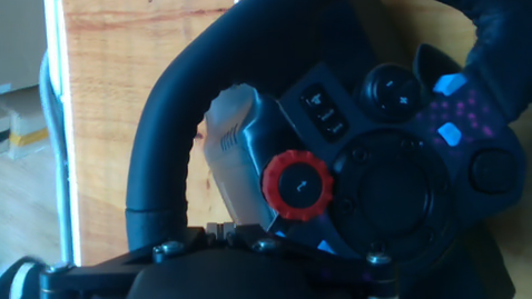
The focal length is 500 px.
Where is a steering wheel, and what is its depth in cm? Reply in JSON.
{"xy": [252, 49], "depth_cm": 25.2}
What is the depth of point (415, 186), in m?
0.27
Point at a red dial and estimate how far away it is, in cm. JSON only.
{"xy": [292, 161], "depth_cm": 26.3}
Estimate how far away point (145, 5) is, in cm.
53.8
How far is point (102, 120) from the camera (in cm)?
61.4
